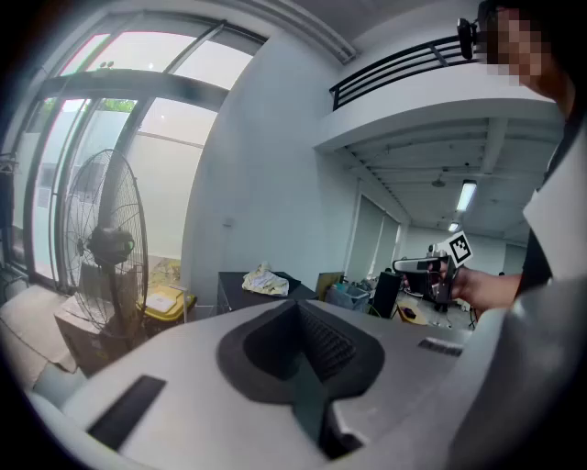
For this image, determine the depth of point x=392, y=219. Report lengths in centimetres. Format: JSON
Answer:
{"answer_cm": 410.4}
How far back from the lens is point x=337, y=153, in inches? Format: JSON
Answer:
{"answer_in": 69.8}
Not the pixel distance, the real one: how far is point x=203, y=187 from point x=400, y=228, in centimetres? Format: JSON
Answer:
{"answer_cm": 611.3}
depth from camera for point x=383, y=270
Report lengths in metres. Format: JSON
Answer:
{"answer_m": 4.303}
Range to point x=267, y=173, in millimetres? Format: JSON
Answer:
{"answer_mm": 1343}
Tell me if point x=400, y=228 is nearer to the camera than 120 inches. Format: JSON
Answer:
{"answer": false}
